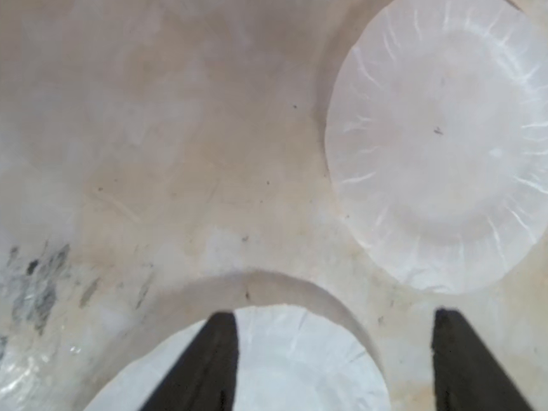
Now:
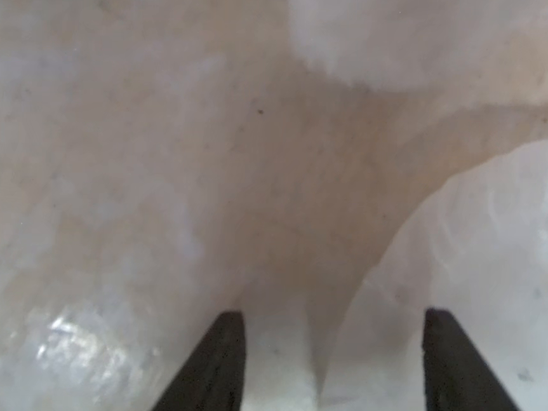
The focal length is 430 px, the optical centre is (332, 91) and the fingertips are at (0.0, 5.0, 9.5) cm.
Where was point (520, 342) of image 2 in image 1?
[434, 110]
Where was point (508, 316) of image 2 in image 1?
[428, 94]
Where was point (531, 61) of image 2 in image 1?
out of view
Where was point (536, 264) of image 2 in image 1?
[441, 64]
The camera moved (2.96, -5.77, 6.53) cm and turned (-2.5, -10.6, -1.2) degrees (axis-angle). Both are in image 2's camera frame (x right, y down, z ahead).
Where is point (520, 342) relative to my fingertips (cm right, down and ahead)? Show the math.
In image 1: (434, 110)
Lens distortion: small
Without the rotation = (434, 110) rotated by (2.5, 10.6, 1.2) degrees = (523, 95)
Shift in y = 95 - 342 = -247 px
Pixels from centre = 95 - 91 = 4 px
Depth = (focal length * move down - pixels from centre * move ahead) / shift = (430 * (-5.77) - 4 * 6.53) / (-247) = (-2481.1 - 26.12) / (-247) = -2507.22 / (-247) = 10.2 cm
Right of the camera: about 4.5 cm
Down from the camera: about 5.6 cm
Offset = (right, down, depth) - fingertips = (4.5, 5.6, 10.2) - (0.0, 5.0, 9.5) = (4.5, 0.6, 0.7) cm
Is that point where the fingertips would close? maybe
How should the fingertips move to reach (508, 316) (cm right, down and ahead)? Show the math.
In image 1: (428, 94)
Lens distortion: small
Without the rotation = (428, 94) rotated by (2.5, 10.6, 1.2) degrees = (516, 78)
Shift in y = 78 - 316 = -238 px
Pixels from centre = 78 - 91 = -13 px
Depth = (focal length * move down - pixels from centre * move ahead) / shift = (430 * (-5.77) - (-13) * 6.53) / (-238) = (-2481.1 - (-84.89)) / (-238) = -2396.21 / (-238) = 10.1 cm
Right of the camera: about 4.1 cm
Down from the camera: about 5.0 cm
Offset = (right, down, depth) - fingertips = (4.1, 5.0, 10.1) - (0.0, 5.0, 9.5) = (4.1, 0.0, 0.6) cm
Is that point where the fingertips would close? maybe
